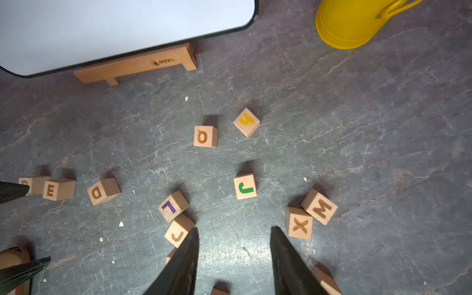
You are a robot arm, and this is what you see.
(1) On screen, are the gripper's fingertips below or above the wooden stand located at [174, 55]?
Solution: below
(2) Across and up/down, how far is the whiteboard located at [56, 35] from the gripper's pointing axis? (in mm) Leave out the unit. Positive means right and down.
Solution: (-250, -112)
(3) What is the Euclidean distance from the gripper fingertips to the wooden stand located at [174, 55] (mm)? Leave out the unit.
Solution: 240
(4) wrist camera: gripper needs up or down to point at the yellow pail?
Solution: up
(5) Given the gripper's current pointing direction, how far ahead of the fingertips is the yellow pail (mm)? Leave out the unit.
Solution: 193
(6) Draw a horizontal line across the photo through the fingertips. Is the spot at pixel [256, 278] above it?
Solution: no
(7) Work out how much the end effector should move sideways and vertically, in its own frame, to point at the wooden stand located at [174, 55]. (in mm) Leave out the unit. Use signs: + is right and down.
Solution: (-87, -88)
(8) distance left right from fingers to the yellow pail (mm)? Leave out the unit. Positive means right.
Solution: 147
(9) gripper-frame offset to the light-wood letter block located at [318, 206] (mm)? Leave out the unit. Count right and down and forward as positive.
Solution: (114, 82, 103)
